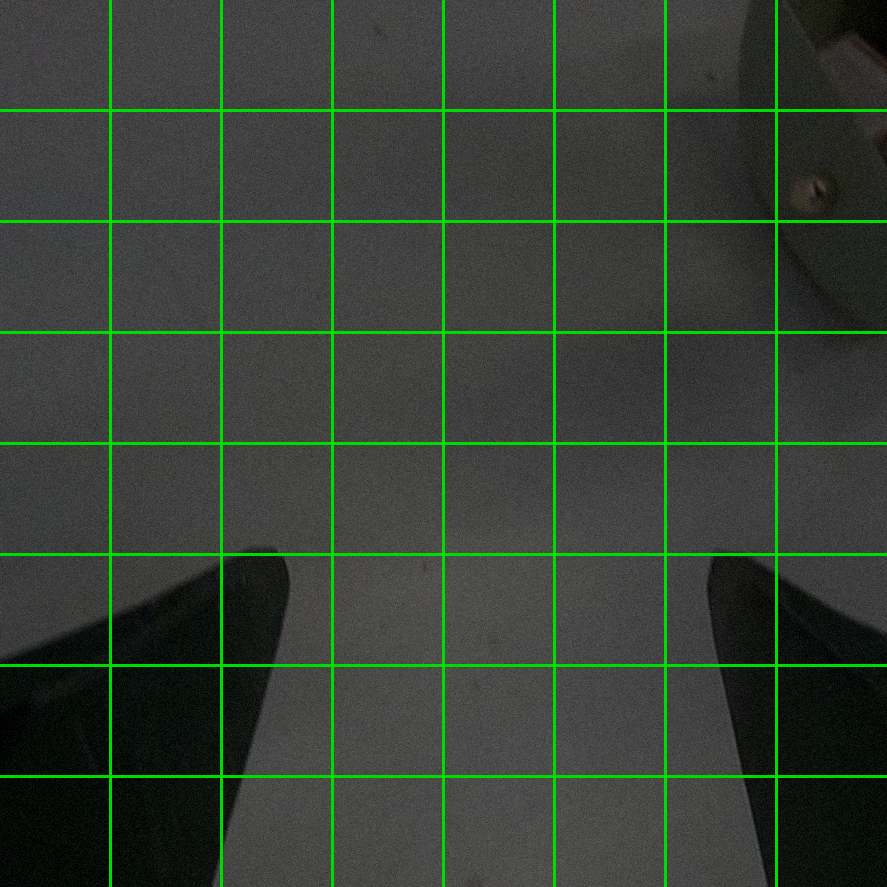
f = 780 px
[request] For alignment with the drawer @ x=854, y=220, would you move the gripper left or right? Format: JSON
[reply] {"answer": "right"}
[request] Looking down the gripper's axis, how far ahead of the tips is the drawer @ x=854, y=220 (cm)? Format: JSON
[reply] {"answer_cm": 27.0}
